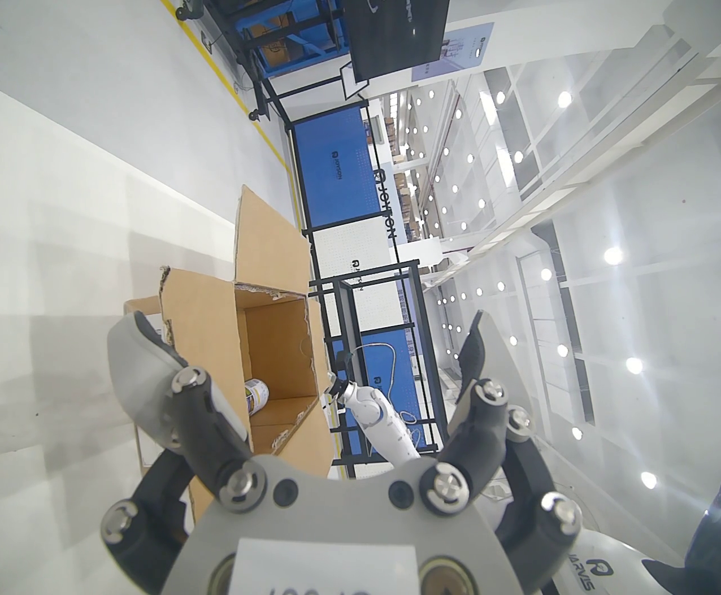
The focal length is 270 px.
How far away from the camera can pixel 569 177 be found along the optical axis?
3.633 metres

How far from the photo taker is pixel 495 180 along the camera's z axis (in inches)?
186.23

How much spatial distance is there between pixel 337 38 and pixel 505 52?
6.318ft

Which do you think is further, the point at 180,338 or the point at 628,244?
the point at 628,244

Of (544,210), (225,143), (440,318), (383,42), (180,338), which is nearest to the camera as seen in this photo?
(180,338)

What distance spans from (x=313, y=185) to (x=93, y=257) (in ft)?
11.603

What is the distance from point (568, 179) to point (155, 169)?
4.594 metres

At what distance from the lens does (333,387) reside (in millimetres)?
798

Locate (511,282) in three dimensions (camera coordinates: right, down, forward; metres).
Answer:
(2.861, -0.278, 5.230)

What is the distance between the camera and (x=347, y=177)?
347.8 centimetres

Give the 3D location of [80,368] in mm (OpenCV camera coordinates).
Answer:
(-300, 75, 256)

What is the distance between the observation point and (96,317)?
0.284 metres

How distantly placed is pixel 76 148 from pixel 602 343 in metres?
5.343

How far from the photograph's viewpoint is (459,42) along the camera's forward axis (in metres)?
2.734

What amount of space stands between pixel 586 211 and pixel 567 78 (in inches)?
71.51

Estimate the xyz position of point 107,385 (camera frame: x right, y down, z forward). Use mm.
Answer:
(-292, 101, 280)

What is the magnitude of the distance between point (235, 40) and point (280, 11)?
48.7 cm

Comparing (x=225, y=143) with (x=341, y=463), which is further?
(x=225, y=143)

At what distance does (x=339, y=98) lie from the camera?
133.02 inches

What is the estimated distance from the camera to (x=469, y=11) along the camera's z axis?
2459 mm

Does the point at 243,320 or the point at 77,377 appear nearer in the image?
the point at 77,377

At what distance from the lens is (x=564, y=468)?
4.381 meters

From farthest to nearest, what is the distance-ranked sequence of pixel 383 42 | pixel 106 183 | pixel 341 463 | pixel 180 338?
pixel 383 42 → pixel 341 463 → pixel 106 183 → pixel 180 338
